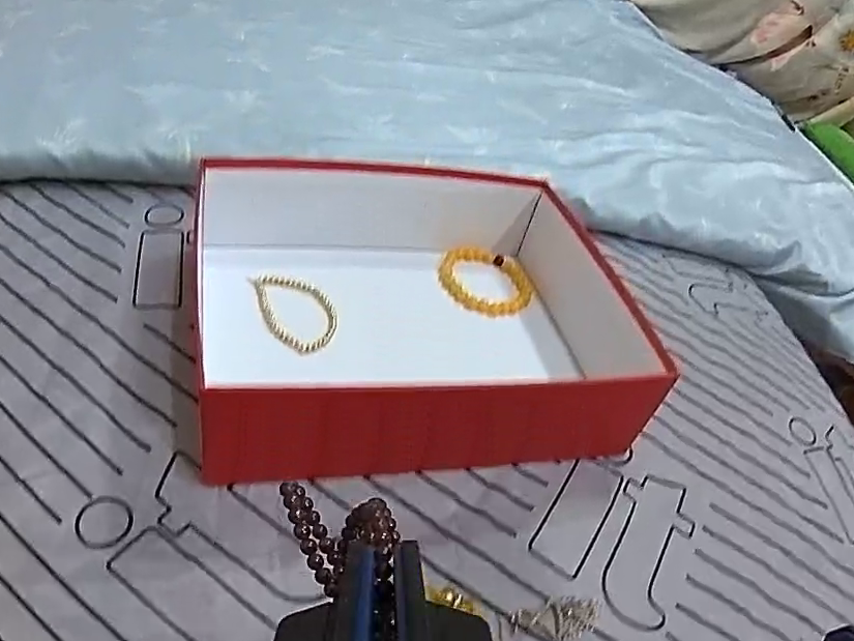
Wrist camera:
- Bucketing x into two bins where bin 0 is the right half, which does the part of the red-edged box @ (x=591, y=390) fall in, column 1 or column 0?
- column 0
- Would swinging the camera right bring the red-edged box @ (x=591, y=390) closer to the middle of the image?
- yes
